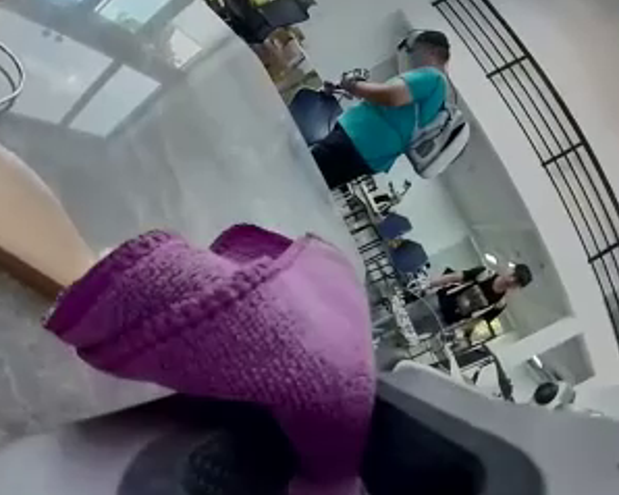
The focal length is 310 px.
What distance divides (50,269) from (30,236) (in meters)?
0.019

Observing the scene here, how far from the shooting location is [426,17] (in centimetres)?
399.8

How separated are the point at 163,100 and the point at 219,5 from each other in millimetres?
3814

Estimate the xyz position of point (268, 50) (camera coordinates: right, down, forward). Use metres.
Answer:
(-0.493, -2.302, 3.264)

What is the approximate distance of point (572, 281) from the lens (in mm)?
3725

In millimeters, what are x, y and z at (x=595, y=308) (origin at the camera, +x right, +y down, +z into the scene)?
(4168, 996, 3628)

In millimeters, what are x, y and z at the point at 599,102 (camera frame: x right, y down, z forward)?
(4374, -2090, 3371)

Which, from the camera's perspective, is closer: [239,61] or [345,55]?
[239,61]

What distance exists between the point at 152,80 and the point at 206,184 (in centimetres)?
12.2

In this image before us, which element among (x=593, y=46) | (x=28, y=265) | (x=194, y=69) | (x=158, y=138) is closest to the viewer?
(x=28, y=265)

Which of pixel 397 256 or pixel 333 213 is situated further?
pixel 397 256

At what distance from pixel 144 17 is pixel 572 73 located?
5.732 metres

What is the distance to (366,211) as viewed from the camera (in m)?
4.432

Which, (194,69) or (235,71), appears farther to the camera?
(235,71)

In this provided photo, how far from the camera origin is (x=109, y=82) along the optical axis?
0.212 metres

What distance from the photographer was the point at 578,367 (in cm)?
408.1

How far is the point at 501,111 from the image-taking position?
12.551 feet

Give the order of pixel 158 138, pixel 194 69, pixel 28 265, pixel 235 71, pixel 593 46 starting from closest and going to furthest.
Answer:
pixel 28 265 → pixel 158 138 → pixel 194 69 → pixel 235 71 → pixel 593 46

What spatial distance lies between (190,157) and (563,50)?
5.889 meters

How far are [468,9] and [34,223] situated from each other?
5.935 m

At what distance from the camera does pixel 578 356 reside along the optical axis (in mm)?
3976

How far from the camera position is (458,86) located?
3.952 m

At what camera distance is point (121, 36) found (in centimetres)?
24.4
